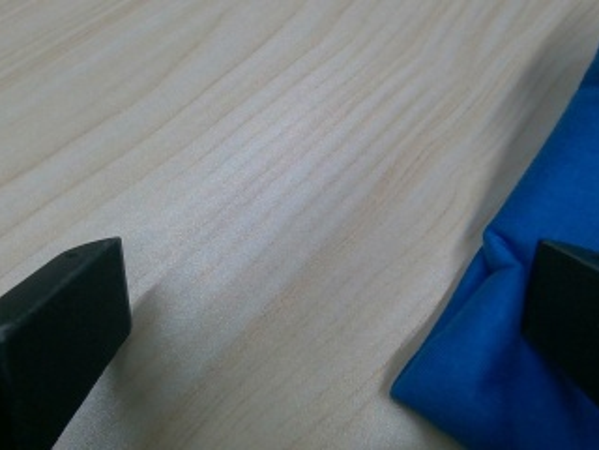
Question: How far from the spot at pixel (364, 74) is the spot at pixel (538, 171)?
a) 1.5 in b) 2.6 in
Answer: b) 2.6 in

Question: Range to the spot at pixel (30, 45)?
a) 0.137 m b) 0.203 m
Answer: a) 0.137 m

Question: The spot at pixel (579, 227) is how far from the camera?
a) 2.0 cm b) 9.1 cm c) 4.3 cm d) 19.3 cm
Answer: b) 9.1 cm

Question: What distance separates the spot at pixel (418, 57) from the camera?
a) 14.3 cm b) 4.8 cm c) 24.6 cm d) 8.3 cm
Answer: a) 14.3 cm

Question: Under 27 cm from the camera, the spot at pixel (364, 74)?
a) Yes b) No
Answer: a) Yes

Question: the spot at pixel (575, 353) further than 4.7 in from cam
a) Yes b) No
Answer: b) No

